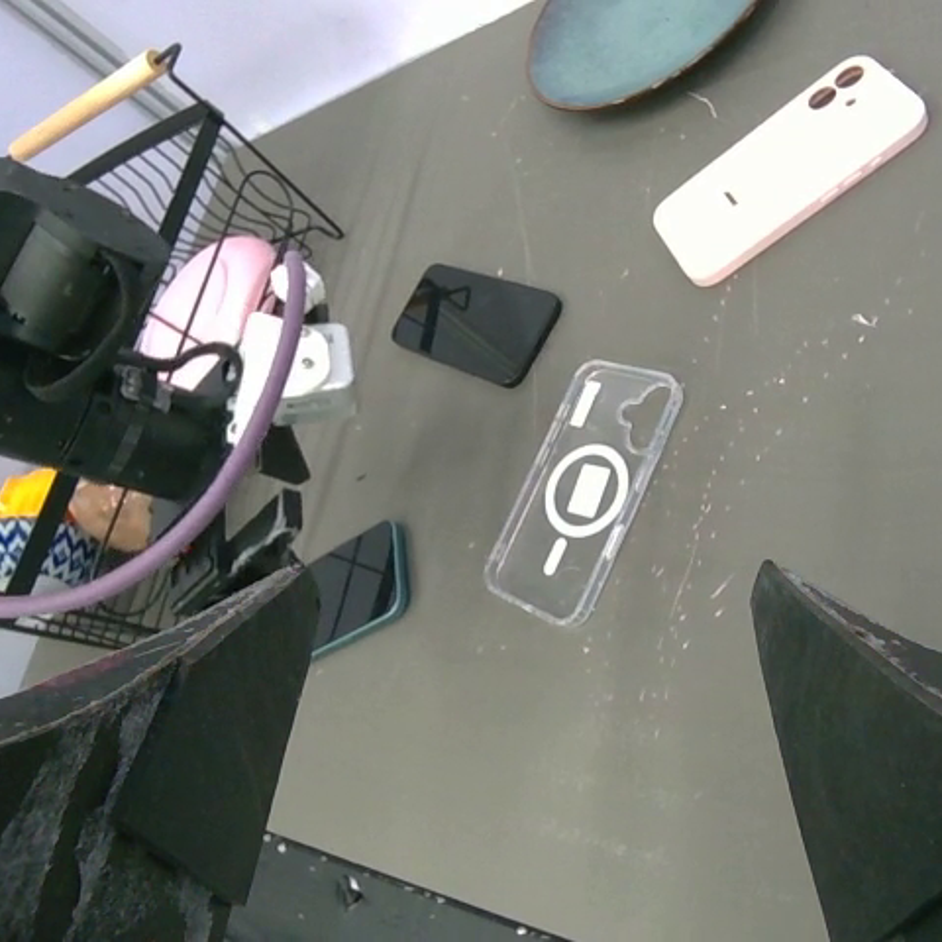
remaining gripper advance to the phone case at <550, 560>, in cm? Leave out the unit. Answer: 17
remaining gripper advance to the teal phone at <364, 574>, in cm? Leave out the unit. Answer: 20
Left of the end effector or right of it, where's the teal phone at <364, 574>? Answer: left
